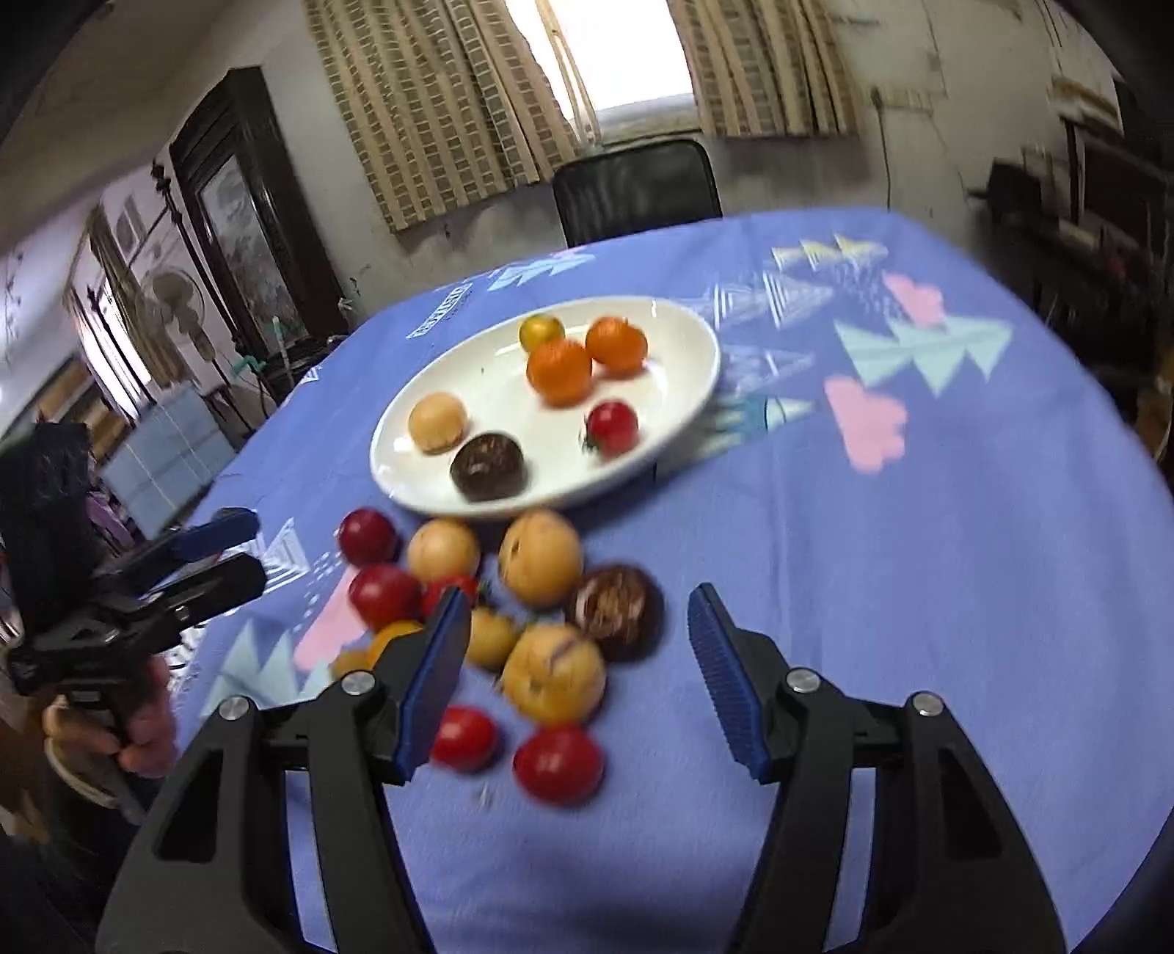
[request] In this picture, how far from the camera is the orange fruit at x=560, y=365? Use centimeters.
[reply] 29.7
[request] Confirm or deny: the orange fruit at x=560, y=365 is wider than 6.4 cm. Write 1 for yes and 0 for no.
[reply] 0
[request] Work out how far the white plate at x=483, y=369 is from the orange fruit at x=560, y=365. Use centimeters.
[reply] 12.4
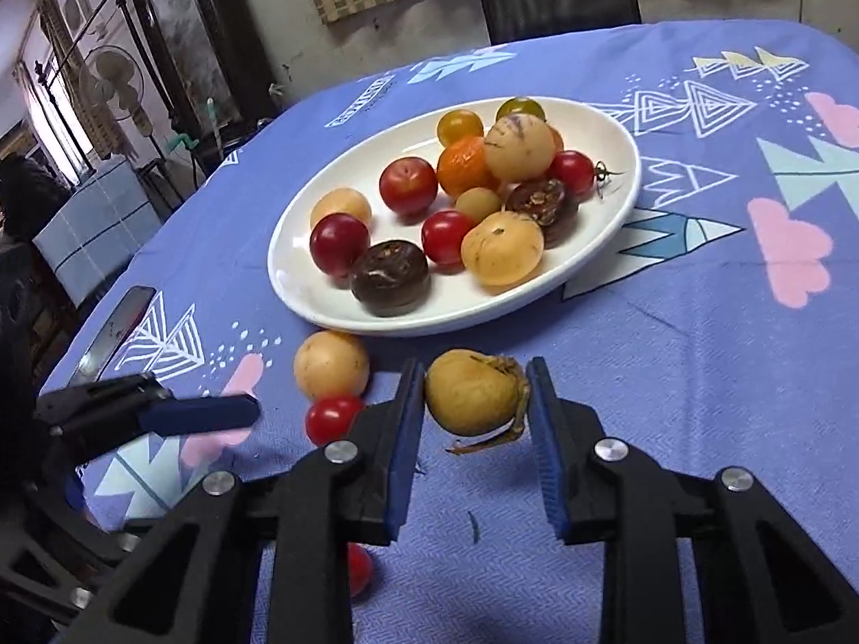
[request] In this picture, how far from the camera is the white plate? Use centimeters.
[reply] 24.8
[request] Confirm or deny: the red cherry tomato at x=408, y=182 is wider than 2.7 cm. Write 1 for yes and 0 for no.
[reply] 1
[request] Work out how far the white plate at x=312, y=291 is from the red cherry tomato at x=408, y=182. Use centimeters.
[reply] 9.3
